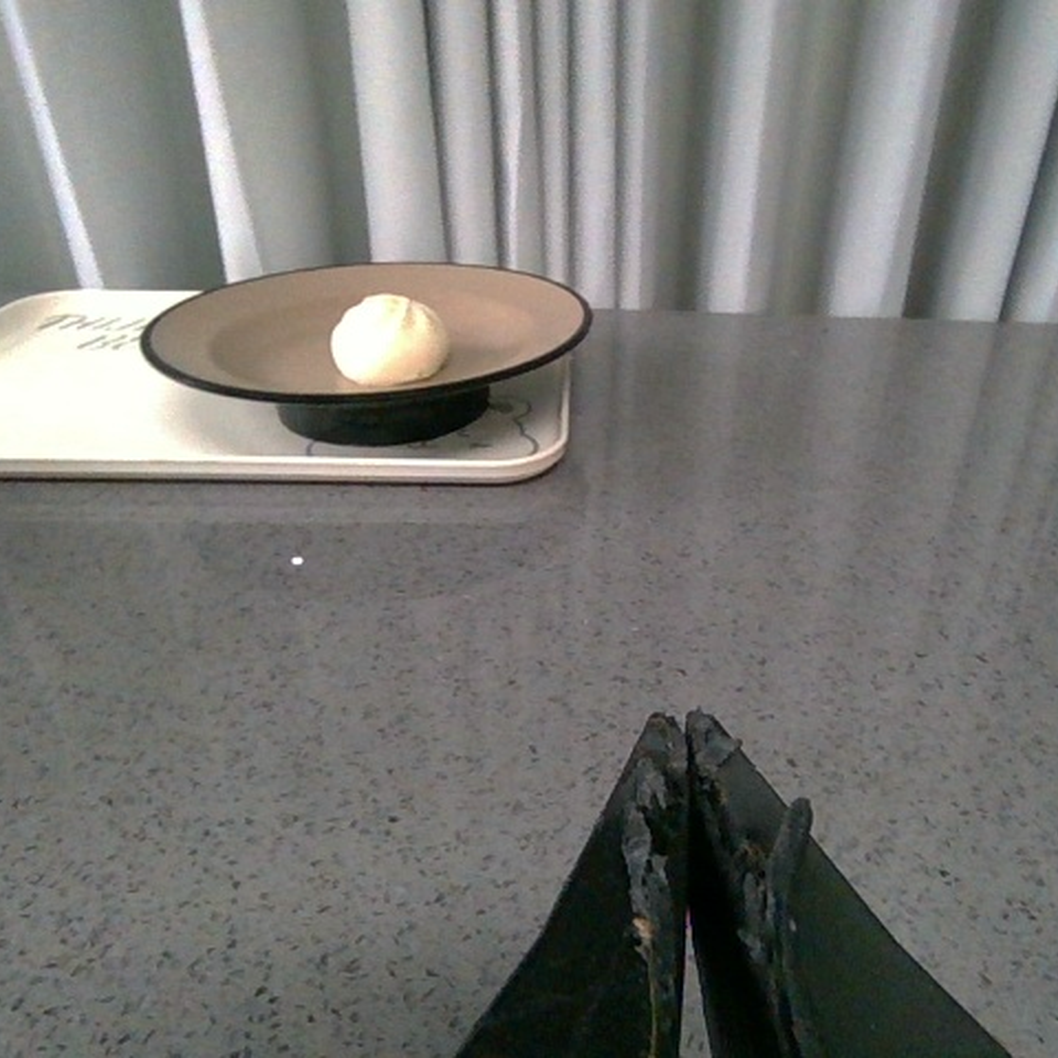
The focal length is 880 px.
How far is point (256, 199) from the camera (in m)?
0.623
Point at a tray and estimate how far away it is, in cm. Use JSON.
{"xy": [42, 391], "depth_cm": 49.4}
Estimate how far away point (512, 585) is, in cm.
33.9
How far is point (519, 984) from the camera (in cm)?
6.2
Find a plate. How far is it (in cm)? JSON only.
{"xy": [247, 340], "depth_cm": 47.1}
